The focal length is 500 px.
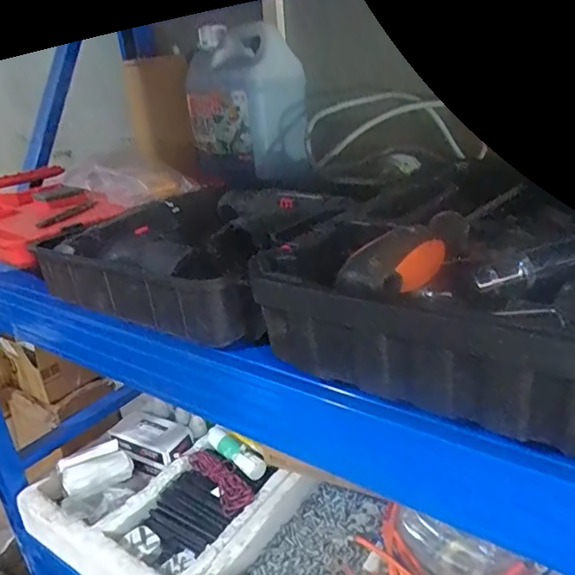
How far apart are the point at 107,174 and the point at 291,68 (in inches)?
9.99

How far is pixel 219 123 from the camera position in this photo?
0.622 metres

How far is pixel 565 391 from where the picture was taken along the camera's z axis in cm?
18.4

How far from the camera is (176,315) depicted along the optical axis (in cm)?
33.1

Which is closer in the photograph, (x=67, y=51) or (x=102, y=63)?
(x=67, y=51)

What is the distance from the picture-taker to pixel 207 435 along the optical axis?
783 millimetres

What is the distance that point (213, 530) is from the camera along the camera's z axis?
652mm

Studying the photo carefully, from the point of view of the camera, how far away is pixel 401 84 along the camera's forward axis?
29.33 inches

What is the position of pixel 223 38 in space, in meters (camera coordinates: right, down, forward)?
(-0.081, -0.313, 0.629)

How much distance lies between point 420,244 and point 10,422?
128.9 cm

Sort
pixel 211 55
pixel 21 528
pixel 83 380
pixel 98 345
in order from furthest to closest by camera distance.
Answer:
pixel 83 380 > pixel 21 528 > pixel 211 55 > pixel 98 345

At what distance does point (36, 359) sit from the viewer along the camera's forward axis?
3.695 feet

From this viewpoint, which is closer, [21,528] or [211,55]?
[211,55]

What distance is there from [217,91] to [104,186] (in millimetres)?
177

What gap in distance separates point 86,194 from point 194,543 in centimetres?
45.5

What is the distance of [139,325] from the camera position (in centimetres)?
37.5

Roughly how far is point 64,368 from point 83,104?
0.610 metres

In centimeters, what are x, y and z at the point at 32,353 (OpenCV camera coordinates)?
(-57.3, 14.8, 112.4)

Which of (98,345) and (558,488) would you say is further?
(98,345)

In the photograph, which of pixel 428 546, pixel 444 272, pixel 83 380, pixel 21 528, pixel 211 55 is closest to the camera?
pixel 444 272

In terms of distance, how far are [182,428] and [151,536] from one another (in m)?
0.173

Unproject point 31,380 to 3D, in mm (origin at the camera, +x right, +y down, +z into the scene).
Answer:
(-592, 214, 1156)

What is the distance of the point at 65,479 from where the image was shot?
711 mm
